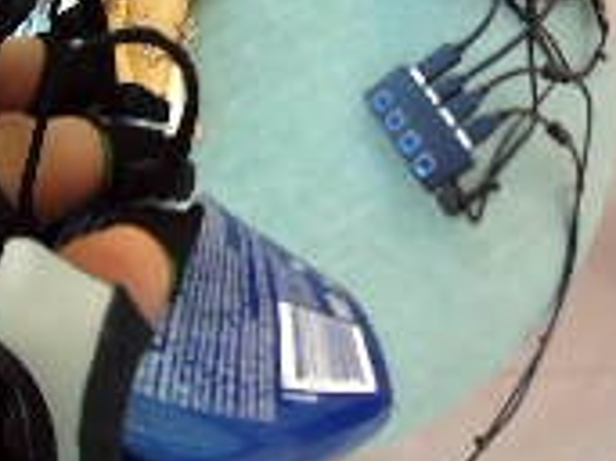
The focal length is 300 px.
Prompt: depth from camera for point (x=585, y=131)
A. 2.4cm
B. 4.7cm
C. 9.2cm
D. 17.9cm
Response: D. 17.9cm

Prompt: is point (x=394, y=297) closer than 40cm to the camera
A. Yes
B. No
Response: A. Yes

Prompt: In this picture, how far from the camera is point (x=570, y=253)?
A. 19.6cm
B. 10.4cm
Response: A. 19.6cm

